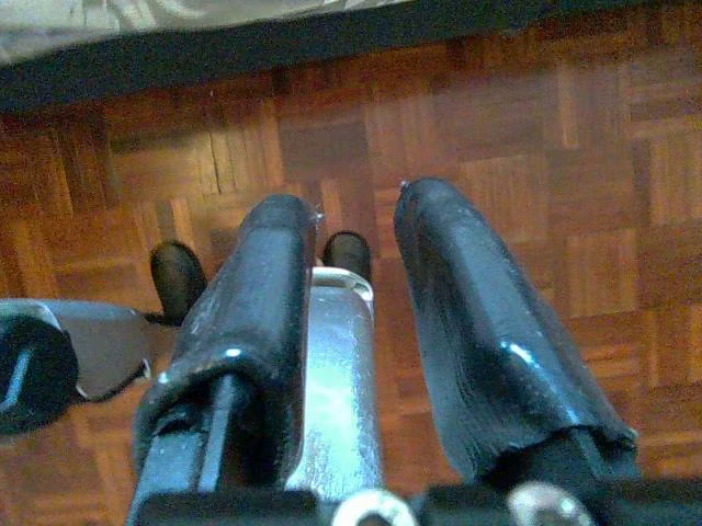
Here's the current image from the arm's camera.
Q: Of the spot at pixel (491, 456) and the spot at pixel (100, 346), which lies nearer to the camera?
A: The spot at pixel (491, 456)
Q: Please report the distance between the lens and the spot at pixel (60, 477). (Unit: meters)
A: 0.778 metres
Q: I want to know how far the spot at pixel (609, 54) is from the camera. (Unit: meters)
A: 0.643 metres
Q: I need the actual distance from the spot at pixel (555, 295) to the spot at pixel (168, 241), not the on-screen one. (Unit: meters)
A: 0.626 metres
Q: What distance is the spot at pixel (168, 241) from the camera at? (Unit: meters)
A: 0.689 metres
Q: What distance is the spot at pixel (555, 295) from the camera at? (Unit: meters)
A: 0.700 metres
